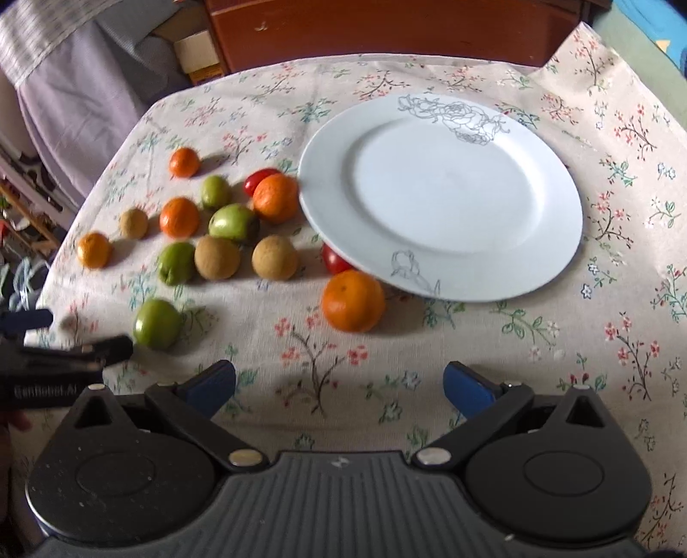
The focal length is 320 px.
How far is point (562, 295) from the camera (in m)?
0.16
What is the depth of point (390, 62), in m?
0.29
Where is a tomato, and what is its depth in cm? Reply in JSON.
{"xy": [251, 183], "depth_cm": 21.9}
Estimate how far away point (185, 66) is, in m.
0.42
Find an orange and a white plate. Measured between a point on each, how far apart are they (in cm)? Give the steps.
Orange: pixel (354, 304), depth ≈ 15.4 cm
White plate: pixel (440, 196), depth ≈ 20.3 cm
Difference across the image ≈ 9.3 cm
Depth difference = 20.3 - 15.4 = 4.9 cm
Distance = √(difference across the image² + depth difference²) = √(9.3² + 4.9²) = 10.5 cm
